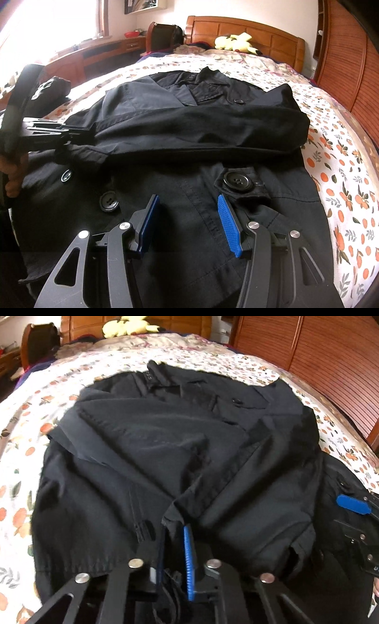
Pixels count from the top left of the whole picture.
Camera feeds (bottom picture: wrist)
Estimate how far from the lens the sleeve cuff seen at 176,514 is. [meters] 0.123 m
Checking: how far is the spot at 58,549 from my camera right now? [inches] 3.7 in
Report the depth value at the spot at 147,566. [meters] 0.069 m
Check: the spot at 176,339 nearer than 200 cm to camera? Yes
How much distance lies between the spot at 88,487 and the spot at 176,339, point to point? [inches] 57.3 in
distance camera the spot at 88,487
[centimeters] 14.3 cm
